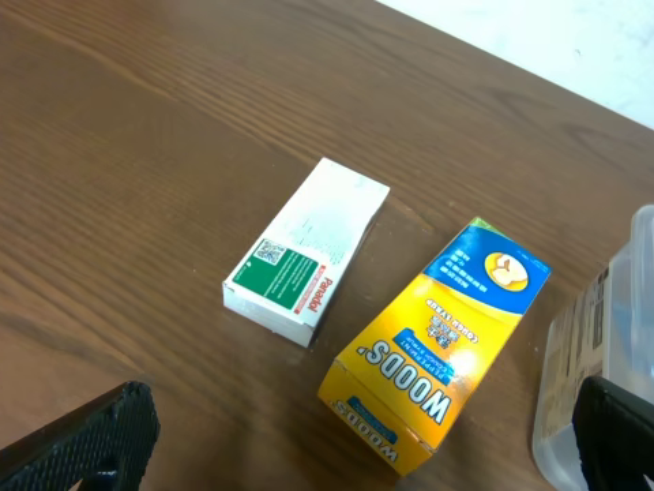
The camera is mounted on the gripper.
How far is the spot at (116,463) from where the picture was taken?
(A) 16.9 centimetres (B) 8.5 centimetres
(B) 8.5 centimetres
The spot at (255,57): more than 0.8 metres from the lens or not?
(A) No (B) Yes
(A) No
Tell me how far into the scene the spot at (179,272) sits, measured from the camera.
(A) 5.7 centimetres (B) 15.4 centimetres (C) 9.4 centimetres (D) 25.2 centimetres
(D) 25.2 centimetres
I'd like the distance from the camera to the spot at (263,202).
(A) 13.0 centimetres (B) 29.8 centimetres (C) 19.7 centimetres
(B) 29.8 centimetres
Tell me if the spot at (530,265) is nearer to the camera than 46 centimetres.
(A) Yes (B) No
(A) Yes
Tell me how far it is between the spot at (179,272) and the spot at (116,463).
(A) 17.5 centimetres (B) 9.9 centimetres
(A) 17.5 centimetres
